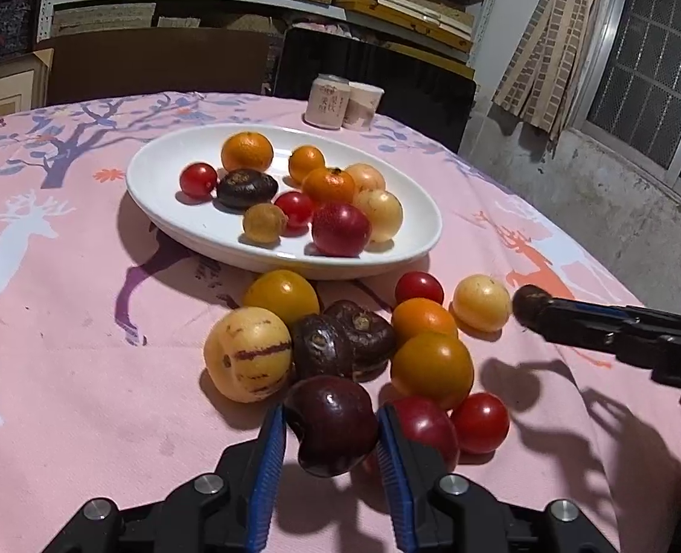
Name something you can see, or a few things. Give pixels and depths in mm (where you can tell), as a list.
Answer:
- round table [3,409]
- dark purple fruit [333,423]: 102 mm
- white oval plate [165,208]

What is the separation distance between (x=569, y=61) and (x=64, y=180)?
1.694 metres

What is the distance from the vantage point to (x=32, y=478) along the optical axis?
0.290ft

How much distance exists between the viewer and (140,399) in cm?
13.8

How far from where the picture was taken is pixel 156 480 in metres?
0.111

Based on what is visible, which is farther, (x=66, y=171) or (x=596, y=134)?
(x=596, y=134)

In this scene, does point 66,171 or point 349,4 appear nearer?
point 66,171

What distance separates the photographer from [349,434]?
102 mm

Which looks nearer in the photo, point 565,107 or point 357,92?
point 357,92

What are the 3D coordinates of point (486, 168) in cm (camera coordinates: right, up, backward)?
(74.7, 56.9, -175.6)

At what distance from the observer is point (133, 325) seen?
16.9cm

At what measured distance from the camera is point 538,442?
0.556 feet

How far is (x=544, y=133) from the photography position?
4.739 ft

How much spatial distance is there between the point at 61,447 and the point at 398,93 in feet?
5.539

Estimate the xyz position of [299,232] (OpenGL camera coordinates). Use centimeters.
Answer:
(-2.9, 3.2, -26.8)

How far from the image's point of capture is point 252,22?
120.7 cm

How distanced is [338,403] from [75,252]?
0.670 feet

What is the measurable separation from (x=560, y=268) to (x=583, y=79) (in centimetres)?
151.4
